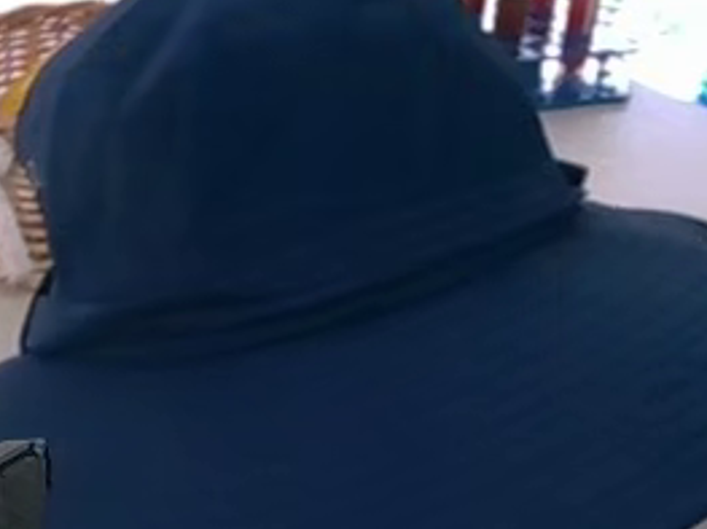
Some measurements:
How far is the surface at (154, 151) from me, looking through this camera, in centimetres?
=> Approx. 32.3 centimetres.
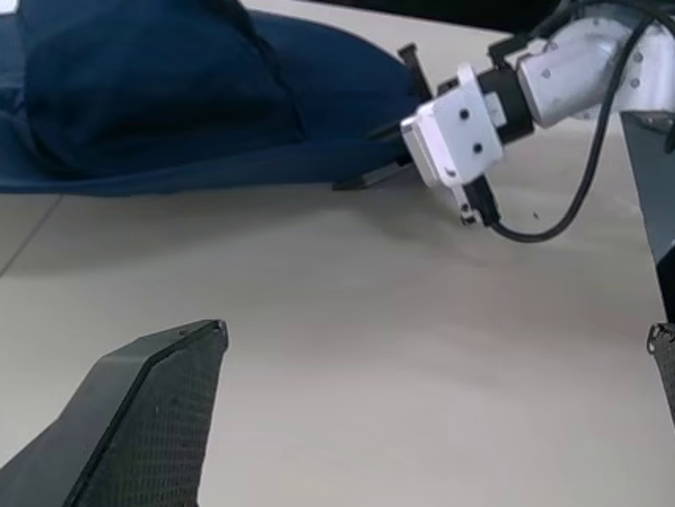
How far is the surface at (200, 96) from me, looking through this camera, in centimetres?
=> Approx. 36.4 centimetres.
